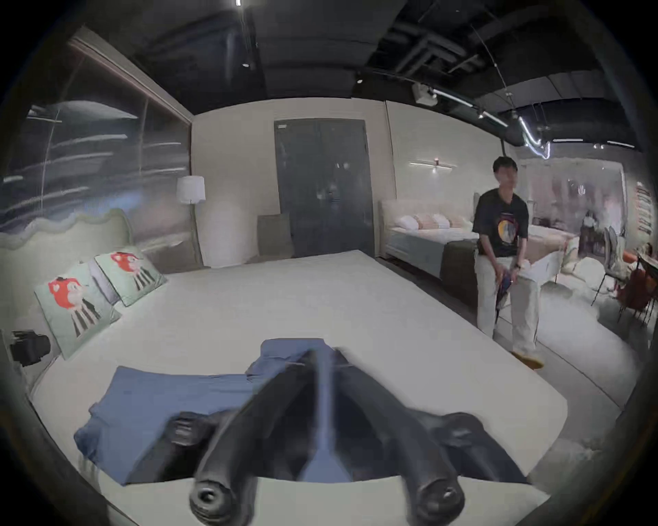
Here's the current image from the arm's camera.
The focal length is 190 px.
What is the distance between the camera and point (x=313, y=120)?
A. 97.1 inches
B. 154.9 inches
A

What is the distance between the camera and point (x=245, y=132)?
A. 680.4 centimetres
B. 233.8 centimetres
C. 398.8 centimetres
B

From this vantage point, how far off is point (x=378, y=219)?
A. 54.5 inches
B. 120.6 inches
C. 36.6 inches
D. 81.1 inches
B

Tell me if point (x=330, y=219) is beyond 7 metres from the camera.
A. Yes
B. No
B

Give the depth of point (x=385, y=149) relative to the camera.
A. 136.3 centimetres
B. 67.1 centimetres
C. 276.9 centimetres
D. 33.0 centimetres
C

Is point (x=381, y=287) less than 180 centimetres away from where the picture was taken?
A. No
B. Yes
B

